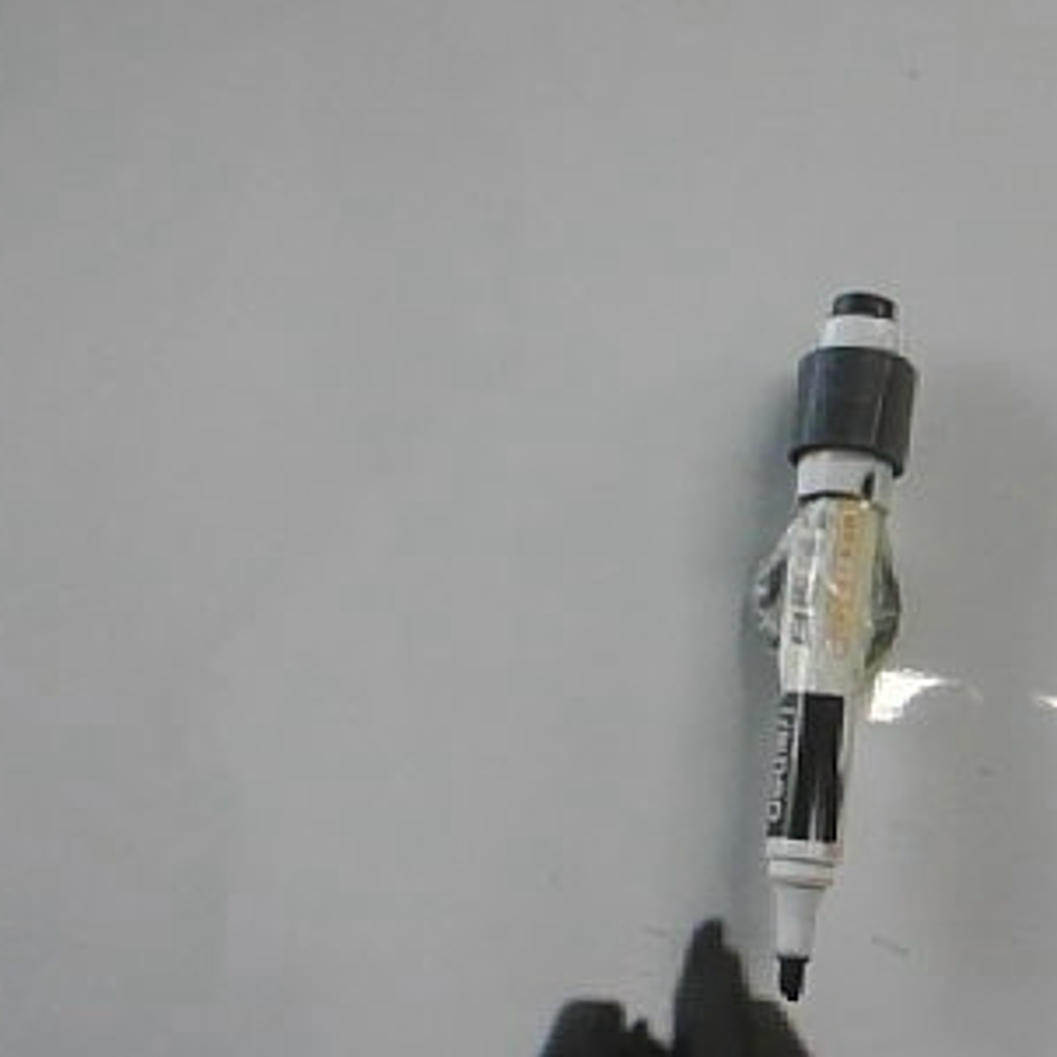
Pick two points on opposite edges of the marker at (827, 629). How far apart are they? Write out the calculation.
Physical span: about 14.1 cm
Edge pixels: (800, 996), (852, 294)
Span in the image = sqrt((852 - 800)^2 + (996 - 294)^2) = 704 px
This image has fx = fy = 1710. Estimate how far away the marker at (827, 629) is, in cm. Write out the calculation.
Distance = focal length * physical span / span in the image = 1710 * 14.1 / 704 = 34.2 cm
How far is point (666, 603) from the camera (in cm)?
36.6
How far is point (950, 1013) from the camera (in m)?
0.35
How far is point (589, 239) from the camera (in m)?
0.37
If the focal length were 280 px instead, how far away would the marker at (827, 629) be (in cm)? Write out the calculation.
Distance = focal length * physical span / span in the image = 280 * 14.1 / 704 = 5.6 cm
